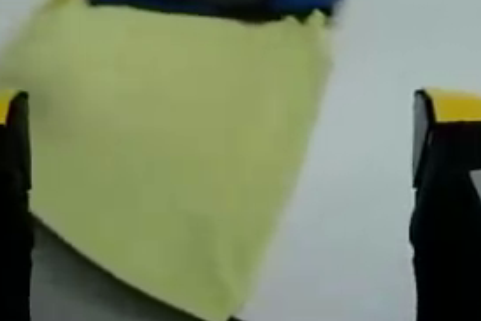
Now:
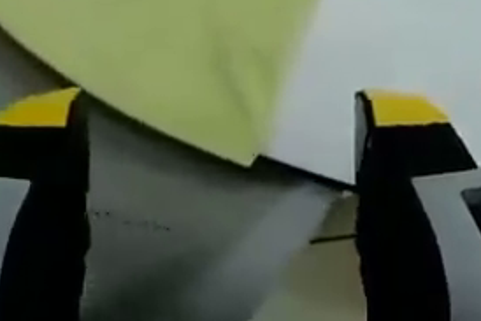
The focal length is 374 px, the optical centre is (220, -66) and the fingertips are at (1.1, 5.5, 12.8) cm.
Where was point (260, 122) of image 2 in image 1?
[233, 292]
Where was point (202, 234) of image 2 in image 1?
out of view
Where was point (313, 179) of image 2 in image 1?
out of view
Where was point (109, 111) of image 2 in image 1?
[94, 266]
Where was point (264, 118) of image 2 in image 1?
[237, 289]
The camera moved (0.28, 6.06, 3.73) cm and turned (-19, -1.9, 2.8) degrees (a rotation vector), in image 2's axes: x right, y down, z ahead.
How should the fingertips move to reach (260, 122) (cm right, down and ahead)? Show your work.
In image 1: (233, 292)
Lens distortion: too large to triangulate
Depth by eye ≈ 15.8 cm
Right of the camera ≈ 1.9 cm
Down from the camera ≈ 8.8 cm
From the fingertips = (right, down, depth) - fingertips = (1.9, 8.8, 15.8) - (1.1, 5.5, 12.8) = (0.8, 3.3, 3.0) cm
If I closed now, would that point be between the fingertips? no
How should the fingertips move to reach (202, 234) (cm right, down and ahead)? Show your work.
In image 1: out of view, so can't triangulate
Depth by eye ≈ 13.4 cm
Right of the camera ≈ -0.8 cm
Down from the camera ≈ 14.2 cm
From the fingertips = (right, down, depth) - fingertips = (-0.8, 14.2, 13.4) - (1.1, 5.5, 12.8) = (-1.9, 8.7, 0.6) cm
If I closed now, would that point be between the fingertips? no
